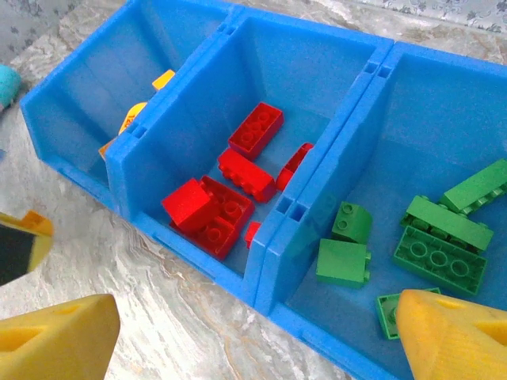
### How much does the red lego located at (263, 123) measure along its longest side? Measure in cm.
6.9 cm

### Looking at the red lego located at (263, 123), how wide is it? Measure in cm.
3.8 cm

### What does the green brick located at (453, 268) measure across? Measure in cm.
3.5 cm

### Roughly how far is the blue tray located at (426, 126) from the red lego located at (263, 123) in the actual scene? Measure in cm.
16.7 cm

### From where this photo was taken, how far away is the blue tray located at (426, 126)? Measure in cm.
28.7 cm

